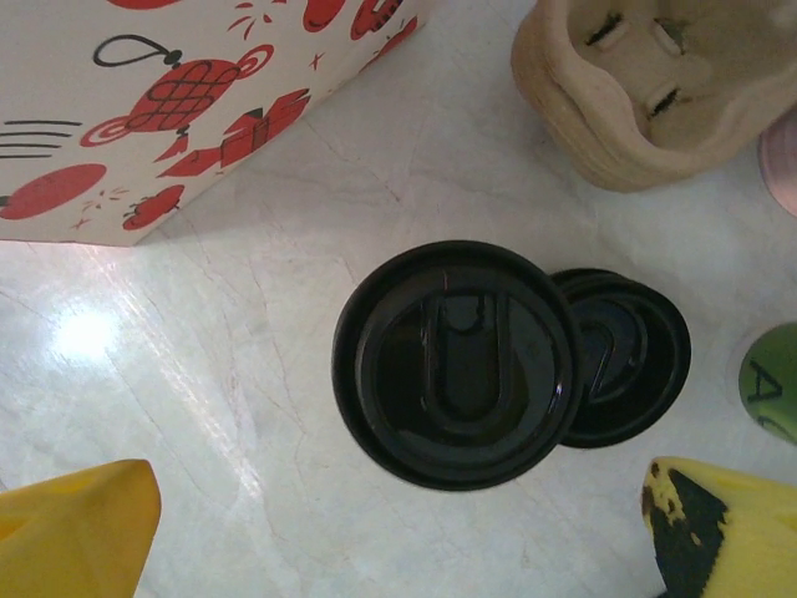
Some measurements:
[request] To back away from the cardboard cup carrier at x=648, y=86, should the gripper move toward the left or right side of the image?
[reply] Left
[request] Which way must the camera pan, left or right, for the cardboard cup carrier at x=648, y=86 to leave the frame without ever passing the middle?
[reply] Left
